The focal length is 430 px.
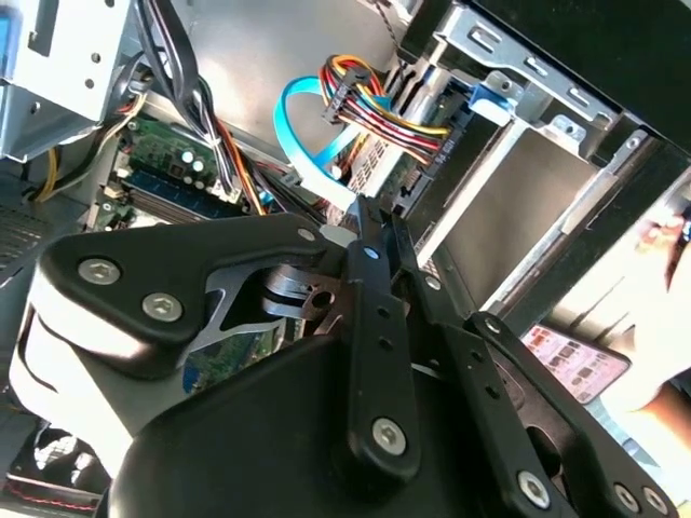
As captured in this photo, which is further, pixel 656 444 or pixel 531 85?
pixel 656 444

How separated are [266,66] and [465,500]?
1.007 ft

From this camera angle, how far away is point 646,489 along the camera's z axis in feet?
0.270

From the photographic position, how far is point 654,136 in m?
0.169

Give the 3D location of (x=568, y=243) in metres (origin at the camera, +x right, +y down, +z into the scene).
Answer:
(0.101, -0.006, 0.190)

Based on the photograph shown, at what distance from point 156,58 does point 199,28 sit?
0.102m

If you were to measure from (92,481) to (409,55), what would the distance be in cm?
35.2

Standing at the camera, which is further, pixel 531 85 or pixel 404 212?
pixel 404 212

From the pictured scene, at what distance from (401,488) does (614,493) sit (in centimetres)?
4.6

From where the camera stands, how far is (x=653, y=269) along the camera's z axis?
1.262 ft

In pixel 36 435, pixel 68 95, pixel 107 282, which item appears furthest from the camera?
pixel 36 435

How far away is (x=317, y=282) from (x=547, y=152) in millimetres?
199

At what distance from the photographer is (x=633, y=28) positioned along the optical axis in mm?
146

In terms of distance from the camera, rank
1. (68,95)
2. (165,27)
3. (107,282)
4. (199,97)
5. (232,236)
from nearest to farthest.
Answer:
(107,282)
(232,236)
(68,95)
(165,27)
(199,97)

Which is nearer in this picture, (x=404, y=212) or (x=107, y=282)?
(x=107, y=282)

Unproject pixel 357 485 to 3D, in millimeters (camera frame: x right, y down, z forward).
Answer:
(2, 33, 61)

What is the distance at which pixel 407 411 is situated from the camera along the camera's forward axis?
7.0 centimetres

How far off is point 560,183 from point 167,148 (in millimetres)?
266

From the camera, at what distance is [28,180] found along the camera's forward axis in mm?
330

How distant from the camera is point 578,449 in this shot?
0.289ft

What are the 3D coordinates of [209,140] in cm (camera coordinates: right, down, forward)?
(-8.1, -7.0, 25.9)

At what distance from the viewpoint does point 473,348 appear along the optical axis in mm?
96

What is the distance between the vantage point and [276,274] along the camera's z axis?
0.351 feet
